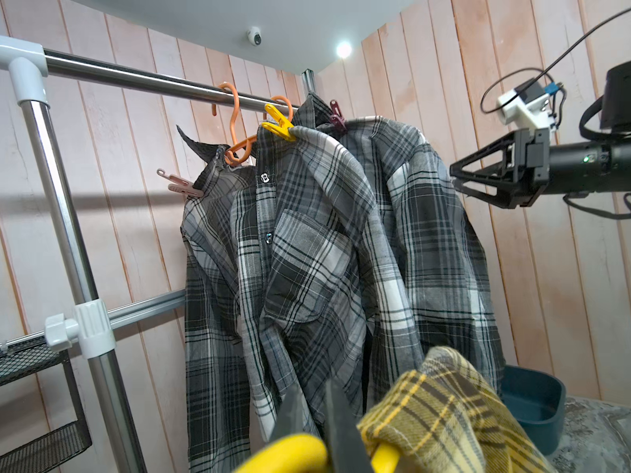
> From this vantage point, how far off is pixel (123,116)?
About 0.526 m
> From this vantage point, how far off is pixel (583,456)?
About 0.411 m
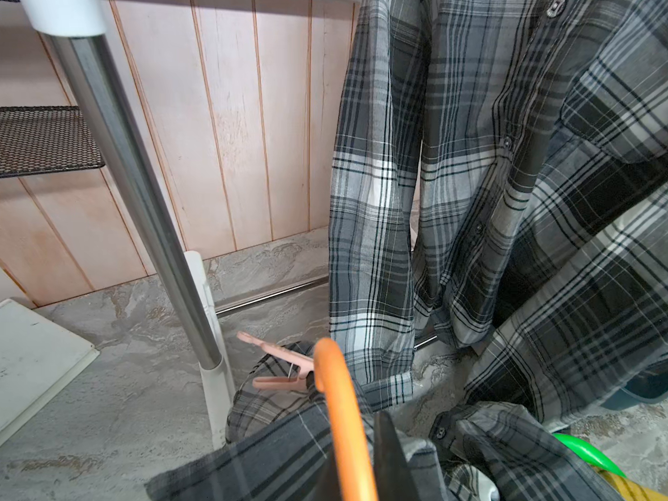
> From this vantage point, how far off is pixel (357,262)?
About 0.334 m
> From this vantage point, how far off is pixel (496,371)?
About 0.339 m
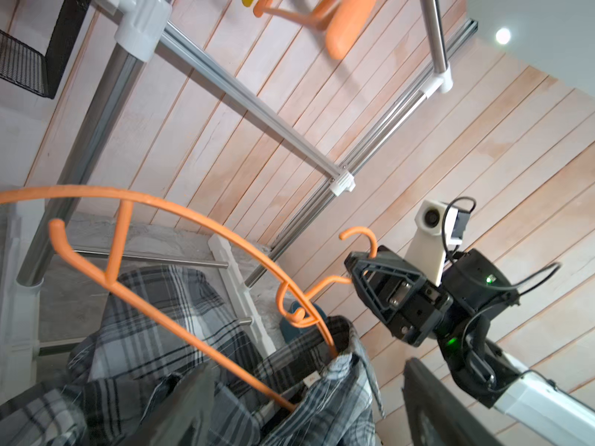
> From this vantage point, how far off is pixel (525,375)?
About 0.285 m
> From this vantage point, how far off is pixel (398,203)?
About 0.775 m
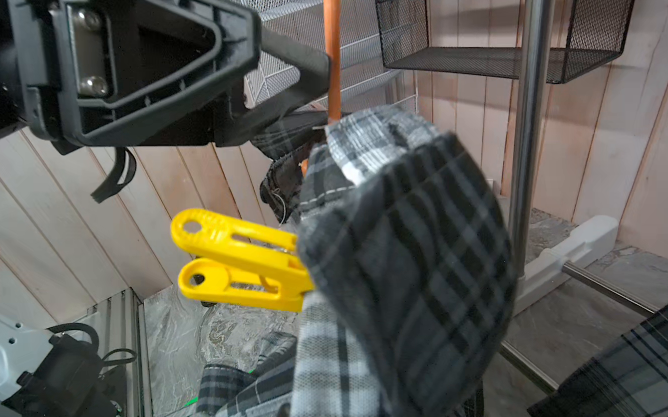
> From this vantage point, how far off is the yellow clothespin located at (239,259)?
About 0.086 m
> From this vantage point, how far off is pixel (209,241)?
About 0.087 m
